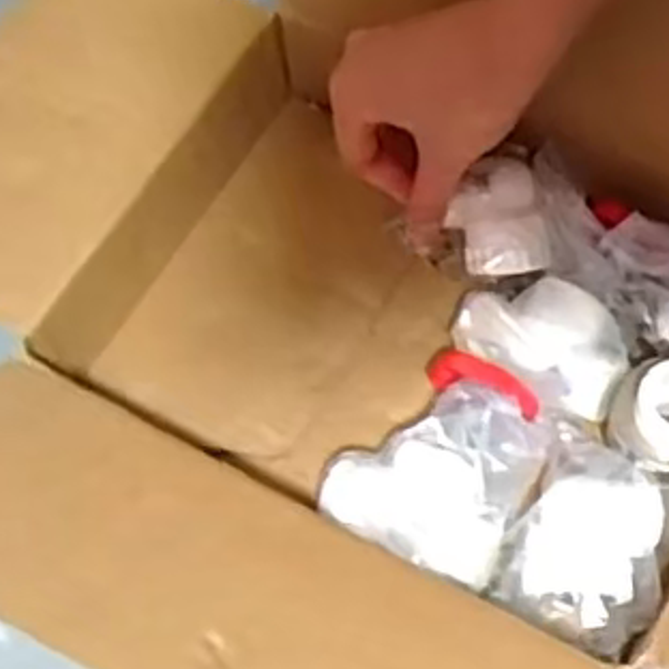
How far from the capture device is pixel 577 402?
504 mm

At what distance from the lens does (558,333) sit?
51.5 centimetres

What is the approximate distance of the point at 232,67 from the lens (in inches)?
22.41

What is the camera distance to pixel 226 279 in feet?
1.90

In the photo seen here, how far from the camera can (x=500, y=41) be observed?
47.0cm

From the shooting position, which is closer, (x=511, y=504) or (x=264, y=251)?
(x=511, y=504)

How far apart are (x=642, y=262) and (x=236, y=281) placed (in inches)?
7.18

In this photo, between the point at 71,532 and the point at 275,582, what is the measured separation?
0.236ft

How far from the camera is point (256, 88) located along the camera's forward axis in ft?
1.92

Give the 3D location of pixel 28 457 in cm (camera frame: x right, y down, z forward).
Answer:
(-11.1, 4.5, 46.5)

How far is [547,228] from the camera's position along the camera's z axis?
21.05 inches

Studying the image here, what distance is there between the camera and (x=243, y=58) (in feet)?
1.87

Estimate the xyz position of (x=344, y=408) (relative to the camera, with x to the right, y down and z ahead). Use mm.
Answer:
(4, 32, 548)

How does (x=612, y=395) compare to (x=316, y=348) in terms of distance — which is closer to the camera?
(x=612, y=395)

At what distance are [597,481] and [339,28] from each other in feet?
0.78

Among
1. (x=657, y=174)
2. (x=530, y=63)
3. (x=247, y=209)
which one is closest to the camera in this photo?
(x=530, y=63)

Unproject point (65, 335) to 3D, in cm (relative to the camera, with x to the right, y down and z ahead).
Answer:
(-12.0, 0.1, 57.3)

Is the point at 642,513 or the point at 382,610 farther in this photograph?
the point at 642,513

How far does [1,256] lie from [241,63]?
138mm

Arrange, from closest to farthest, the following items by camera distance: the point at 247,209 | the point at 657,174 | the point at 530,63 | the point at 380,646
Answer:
the point at 380,646 < the point at 530,63 < the point at 657,174 < the point at 247,209

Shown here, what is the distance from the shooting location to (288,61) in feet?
1.98

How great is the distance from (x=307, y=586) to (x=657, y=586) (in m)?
0.14
